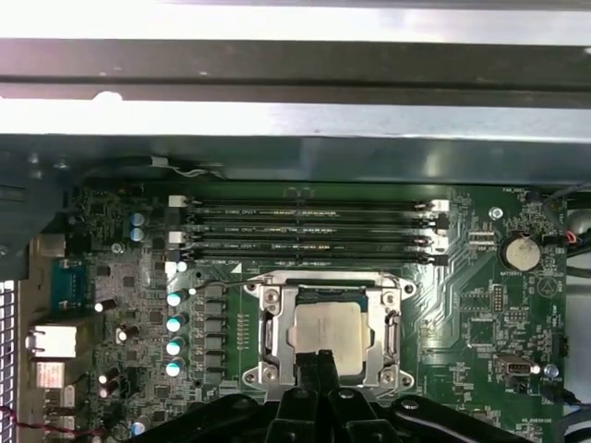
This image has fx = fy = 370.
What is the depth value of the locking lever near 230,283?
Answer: 8.6 inches
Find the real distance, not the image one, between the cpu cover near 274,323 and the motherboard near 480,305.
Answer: 4.9 inches
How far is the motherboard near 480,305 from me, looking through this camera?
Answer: 8.6 inches
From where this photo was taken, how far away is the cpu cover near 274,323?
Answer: 8.4 inches
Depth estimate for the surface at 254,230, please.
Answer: 8.6 inches
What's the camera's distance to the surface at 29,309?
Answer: 7.5 inches
